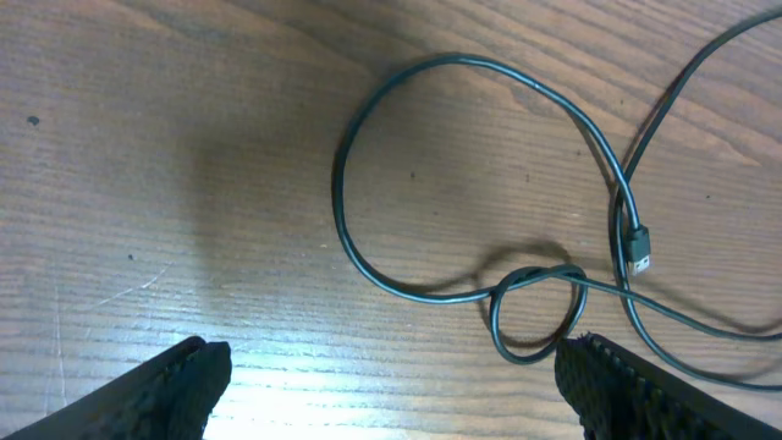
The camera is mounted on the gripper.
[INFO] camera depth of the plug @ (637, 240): 8.9 in
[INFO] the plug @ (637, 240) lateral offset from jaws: 5.6 in right
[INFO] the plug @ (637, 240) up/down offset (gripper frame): 1.5 in down
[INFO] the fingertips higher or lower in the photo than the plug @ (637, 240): lower
